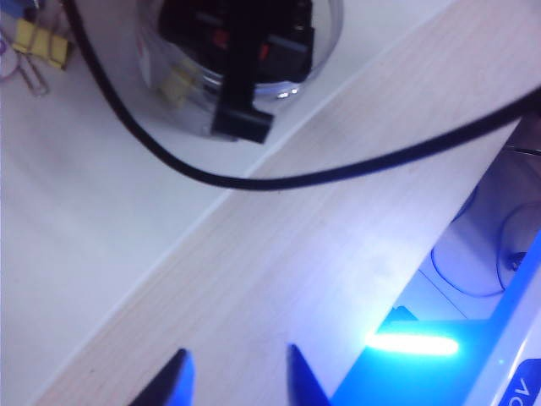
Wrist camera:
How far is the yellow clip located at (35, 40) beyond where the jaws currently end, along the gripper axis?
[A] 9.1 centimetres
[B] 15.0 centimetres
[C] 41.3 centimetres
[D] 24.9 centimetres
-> [B]
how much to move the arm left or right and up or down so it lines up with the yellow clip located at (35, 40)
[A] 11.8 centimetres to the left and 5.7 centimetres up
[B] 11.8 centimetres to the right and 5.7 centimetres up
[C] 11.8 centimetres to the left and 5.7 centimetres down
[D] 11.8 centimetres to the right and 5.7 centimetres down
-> [A]
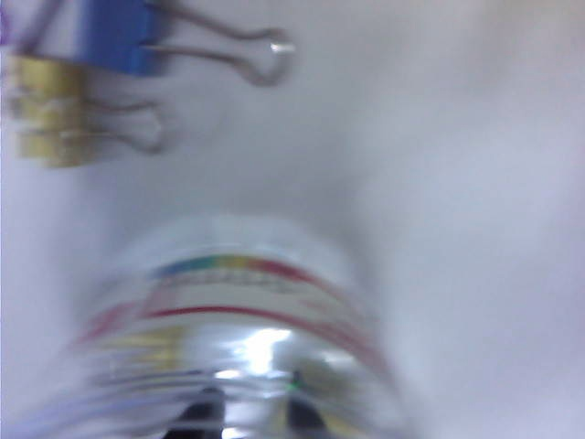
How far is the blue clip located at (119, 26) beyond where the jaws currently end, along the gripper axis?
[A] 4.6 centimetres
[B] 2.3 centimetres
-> [A]
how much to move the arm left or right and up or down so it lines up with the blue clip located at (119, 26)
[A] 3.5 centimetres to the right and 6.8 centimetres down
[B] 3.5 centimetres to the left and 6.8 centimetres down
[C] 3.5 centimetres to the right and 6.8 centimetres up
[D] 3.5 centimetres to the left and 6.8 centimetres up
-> [D]
